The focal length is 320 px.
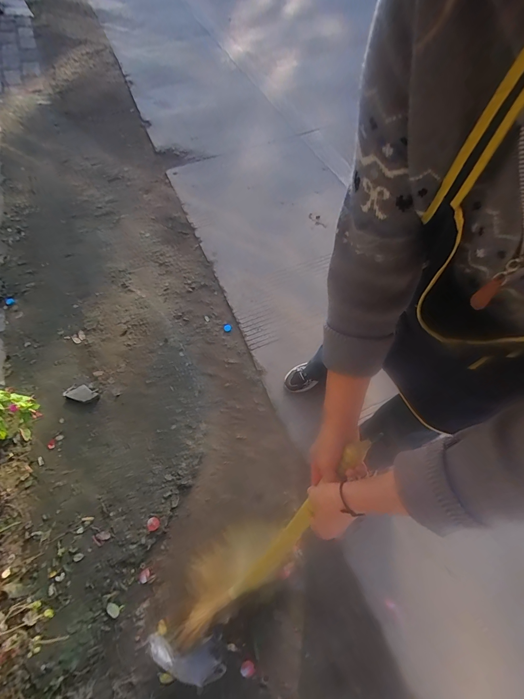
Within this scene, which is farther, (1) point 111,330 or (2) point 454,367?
(1) point 111,330

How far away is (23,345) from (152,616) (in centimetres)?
117.3

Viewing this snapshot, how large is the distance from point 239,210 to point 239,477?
1.437 metres

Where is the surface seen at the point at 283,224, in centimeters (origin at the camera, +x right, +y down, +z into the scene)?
(12.4, -70.4, 177.9)

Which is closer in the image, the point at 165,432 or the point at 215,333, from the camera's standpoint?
the point at 165,432

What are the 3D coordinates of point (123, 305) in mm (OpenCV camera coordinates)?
(-664, -212, 1514)

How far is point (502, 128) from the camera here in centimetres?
19.7

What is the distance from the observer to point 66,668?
34.27 inches

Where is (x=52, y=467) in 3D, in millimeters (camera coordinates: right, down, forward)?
(-747, 421, 1127)

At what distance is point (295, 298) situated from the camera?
1509 millimetres

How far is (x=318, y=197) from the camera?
75.23 inches

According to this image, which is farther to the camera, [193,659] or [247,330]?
[247,330]

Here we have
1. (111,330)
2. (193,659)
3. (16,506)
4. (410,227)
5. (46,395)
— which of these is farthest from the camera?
(111,330)

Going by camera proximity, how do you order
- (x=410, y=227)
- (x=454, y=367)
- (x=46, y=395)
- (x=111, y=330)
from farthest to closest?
(x=111, y=330)
(x=46, y=395)
(x=454, y=367)
(x=410, y=227)

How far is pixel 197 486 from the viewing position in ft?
3.677

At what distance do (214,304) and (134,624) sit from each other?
3.926 ft

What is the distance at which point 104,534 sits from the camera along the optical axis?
1.034m

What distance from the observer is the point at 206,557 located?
39.69 inches

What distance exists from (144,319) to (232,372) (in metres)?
0.498

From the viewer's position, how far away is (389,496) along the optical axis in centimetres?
42.9

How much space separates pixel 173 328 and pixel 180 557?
0.892 meters

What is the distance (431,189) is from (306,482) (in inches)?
41.05

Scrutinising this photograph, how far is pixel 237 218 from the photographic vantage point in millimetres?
1805
